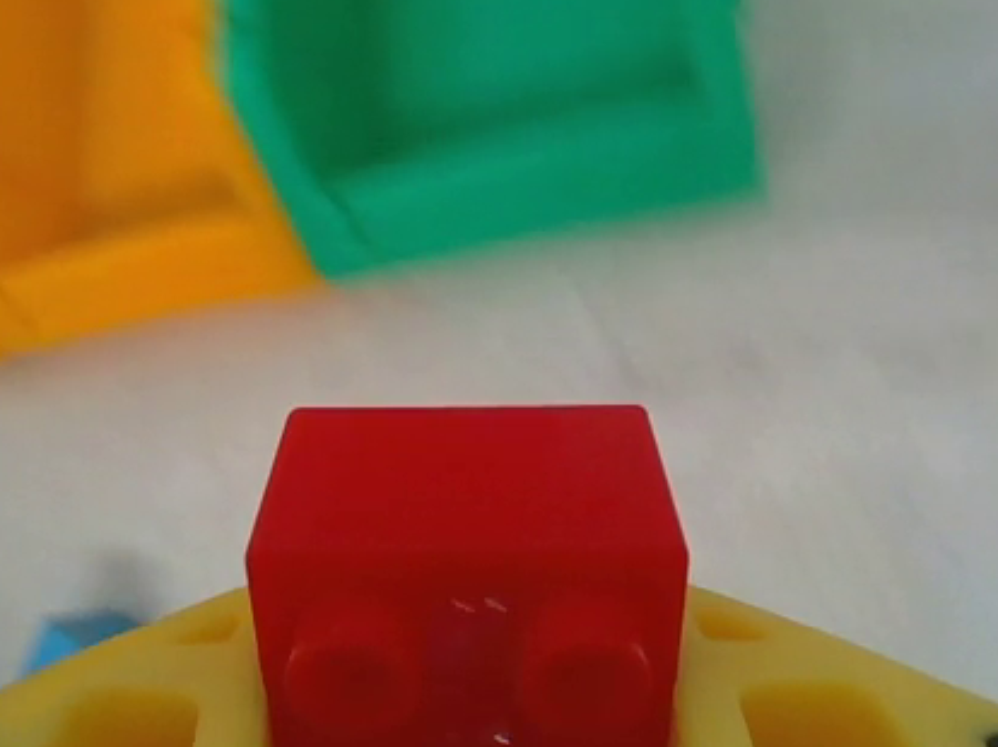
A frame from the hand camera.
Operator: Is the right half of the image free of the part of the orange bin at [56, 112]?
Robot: yes
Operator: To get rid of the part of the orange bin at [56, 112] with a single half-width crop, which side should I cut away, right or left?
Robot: left
